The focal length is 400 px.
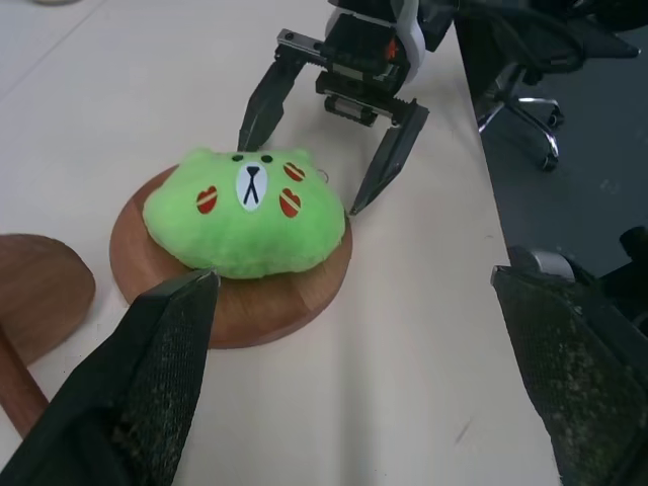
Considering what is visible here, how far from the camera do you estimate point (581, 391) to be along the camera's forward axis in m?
0.07

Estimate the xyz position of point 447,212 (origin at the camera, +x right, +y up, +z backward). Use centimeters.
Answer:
(8.2, 2.2, -27.0)

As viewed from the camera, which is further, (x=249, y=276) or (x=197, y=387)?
(x=249, y=276)

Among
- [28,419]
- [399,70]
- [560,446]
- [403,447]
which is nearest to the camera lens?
[560,446]

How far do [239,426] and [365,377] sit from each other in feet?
0.21

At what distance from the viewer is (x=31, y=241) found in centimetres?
16.3

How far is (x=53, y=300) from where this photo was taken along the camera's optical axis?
0.17 m

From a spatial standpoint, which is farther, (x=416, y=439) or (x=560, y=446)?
(x=416, y=439)

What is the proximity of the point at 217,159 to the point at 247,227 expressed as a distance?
0.04 meters

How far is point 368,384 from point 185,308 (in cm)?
14.0

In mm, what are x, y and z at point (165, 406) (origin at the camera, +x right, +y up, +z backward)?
(-27, -28, -68)

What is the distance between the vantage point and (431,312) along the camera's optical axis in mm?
225

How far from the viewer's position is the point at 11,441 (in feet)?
0.56

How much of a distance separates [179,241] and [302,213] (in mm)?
60

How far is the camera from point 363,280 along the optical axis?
232 millimetres

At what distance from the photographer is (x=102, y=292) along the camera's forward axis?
0.699 ft

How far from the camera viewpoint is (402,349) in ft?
0.69

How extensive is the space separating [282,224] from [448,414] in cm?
12.3

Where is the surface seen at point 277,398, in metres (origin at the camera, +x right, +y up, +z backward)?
(-0.022, -0.073, -0.190)

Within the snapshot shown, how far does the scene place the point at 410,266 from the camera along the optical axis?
0.790ft

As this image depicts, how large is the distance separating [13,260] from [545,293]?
183 mm

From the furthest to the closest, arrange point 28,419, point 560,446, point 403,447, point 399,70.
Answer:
point 399,70
point 403,447
point 28,419
point 560,446
